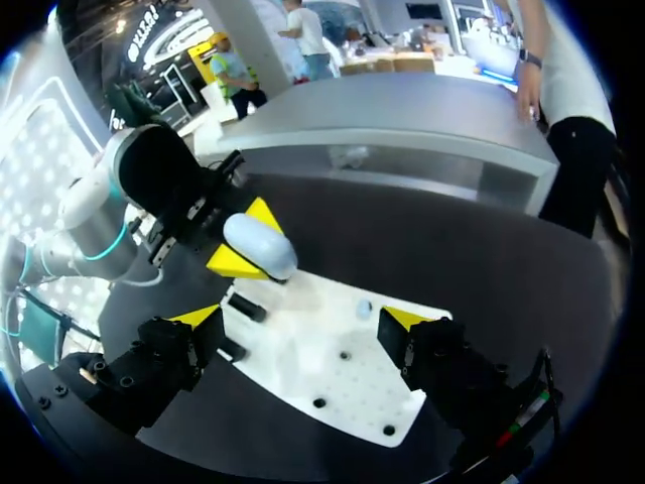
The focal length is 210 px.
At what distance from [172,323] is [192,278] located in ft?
1.099

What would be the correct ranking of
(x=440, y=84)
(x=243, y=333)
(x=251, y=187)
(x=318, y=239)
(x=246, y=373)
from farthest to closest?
(x=440, y=84), (x=251, y=187), (x=318, y=239), (x=243, y=333), (x=246, y=373)

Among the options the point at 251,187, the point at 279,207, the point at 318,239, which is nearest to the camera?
the point at 318,239

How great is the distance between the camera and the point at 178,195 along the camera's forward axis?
0.563 ft

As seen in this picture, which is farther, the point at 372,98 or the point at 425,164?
the point at 372,98

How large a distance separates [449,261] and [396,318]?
0.615 feet

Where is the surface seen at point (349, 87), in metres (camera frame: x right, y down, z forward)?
(0.170, -0.653, 0.763)

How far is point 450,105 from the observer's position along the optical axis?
1.430ft

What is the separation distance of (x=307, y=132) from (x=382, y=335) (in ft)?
2.006

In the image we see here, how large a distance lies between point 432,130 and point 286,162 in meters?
0.472

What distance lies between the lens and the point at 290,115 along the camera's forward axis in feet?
2.330

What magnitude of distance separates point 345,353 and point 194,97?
6.362m

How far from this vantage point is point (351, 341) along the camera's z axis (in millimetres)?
208

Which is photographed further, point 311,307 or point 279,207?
point 279,207

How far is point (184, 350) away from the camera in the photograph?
0.060 metres

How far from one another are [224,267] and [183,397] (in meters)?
0.273

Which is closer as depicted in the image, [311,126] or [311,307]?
[311,307]

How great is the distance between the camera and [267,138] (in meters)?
0.696

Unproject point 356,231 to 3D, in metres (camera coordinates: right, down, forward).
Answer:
(0.065, -0.006, 0.300)

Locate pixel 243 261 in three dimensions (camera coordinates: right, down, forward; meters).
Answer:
(-0.046, 0.018, 0.142)

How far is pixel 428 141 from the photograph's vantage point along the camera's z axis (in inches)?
15.90

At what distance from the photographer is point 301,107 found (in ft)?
2.424

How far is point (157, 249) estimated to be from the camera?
15.7cm
